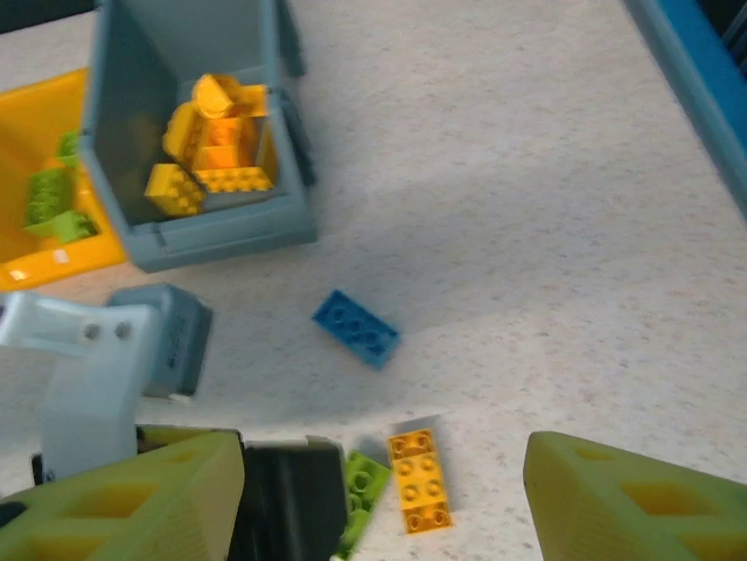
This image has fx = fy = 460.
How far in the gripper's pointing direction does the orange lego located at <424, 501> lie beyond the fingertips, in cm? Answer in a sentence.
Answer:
To be level with the orange lego located at <424, 501>, the gripper must still advance 13.8 cm.
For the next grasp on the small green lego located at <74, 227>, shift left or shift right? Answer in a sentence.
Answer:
Aligning the TCP with the small green lego located at <74, 227> requires a shift to the left.
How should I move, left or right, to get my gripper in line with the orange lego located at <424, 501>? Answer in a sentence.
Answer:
For alignment with the orange lego located at <424, 501>, the direction of travel is right.
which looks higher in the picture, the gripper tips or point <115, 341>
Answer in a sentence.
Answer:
Point <115, 341> is higher in the picture.
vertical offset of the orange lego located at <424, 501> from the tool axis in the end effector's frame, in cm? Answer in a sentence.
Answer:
The TCP, moving up or down in the tool frame to center on the orange lego located at <424, 501>, needs to go 18.9 cm down.
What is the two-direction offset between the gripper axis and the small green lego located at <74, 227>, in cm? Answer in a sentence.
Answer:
The in-plane displacement from the gripper axis to the small green lego located at <74, 227> amounts to 27.2 cm to the left and 6.0 cm down.
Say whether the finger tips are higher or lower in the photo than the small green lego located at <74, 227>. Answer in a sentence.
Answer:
In the photo, the finger tips appear lower than the small green lego located at <74, 227>.
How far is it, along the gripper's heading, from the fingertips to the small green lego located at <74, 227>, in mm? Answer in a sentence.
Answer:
Along the gripper's pointing direction, the small green lego located at <74, 227> lies ahead of the fingertips by 316 mm.
